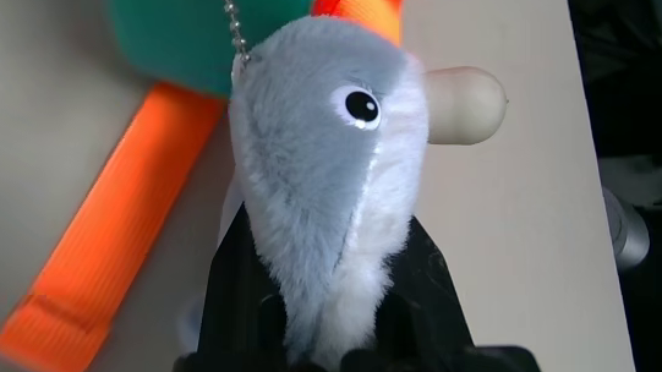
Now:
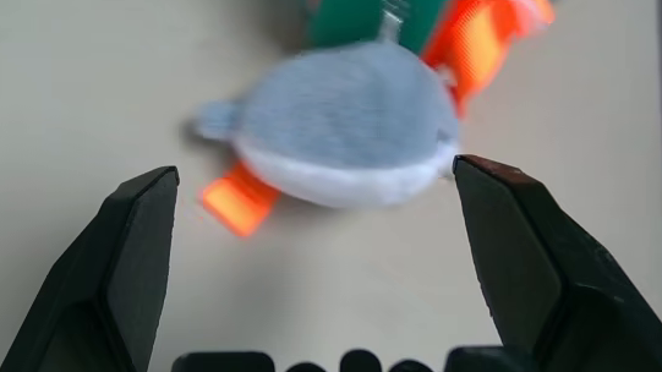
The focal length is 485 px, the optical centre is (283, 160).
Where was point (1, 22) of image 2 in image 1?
out of view
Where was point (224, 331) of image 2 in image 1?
out of view
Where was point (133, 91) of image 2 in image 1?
out of view
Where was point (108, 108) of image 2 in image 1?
out of view
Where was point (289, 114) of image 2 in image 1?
moved
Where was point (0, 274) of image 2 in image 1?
out of view
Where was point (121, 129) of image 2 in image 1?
out of view
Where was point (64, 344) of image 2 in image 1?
on the gripper
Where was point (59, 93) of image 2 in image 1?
out of view
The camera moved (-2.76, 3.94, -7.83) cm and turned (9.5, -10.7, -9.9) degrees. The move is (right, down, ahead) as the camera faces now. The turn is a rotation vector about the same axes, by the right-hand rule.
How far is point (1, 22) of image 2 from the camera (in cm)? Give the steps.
Same point in image 1: out of view, so can't triangulate
Depth by eye ≈ 21.4 cm
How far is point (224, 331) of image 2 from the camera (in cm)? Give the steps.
Same point in image 1: out of view, so can't triangulate
Depth by eye ≈ 18.6 cm
